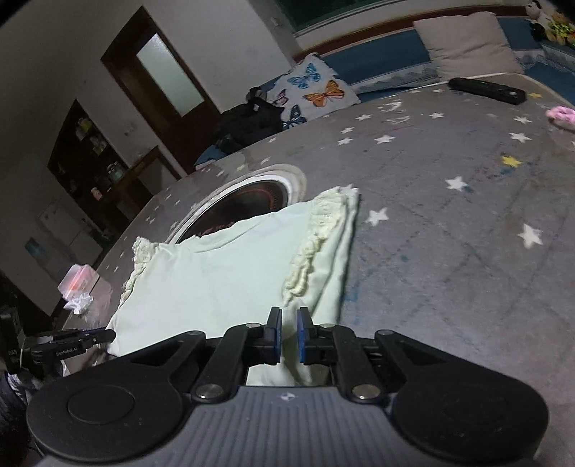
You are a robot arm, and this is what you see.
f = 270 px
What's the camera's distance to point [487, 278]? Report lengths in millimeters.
143mm
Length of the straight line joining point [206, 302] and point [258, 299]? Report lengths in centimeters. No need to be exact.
8cm
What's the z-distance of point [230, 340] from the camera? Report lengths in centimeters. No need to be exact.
9cm
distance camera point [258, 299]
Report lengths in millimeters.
231mm
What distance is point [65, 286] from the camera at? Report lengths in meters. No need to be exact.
0.54m
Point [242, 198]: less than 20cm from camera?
no
